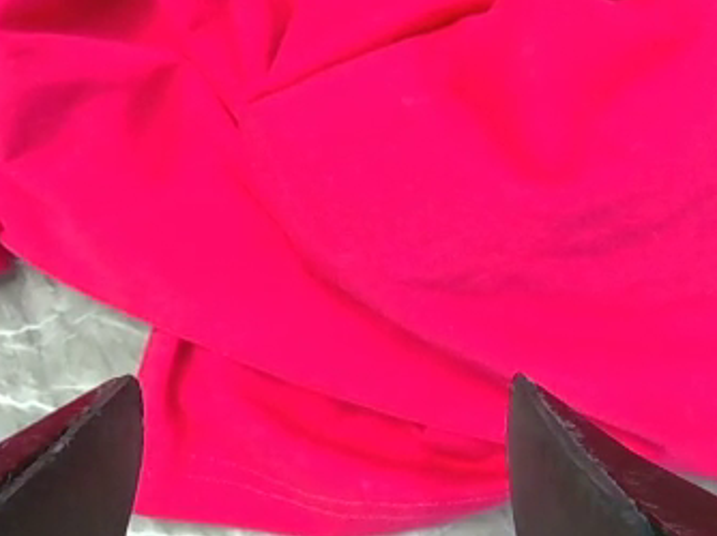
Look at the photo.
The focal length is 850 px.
estimated depth of the spot at pixel (441,65): 24.2 centimetres
3D dist the spot at pixel (116,41) to the spot at pixel (368,393): 13.8 centimetres
the spot at pixel (116,41) distance to camera: 27.3 centimetres
camera depth of the spot at pixel (378,410): 26.6 centimetres
the spot at pixel (378,410) → the spot at pixel (441,65) length: 10.7 centimetres
lens-to-spot at pixel (258,93) distance: 25.5 centimetres
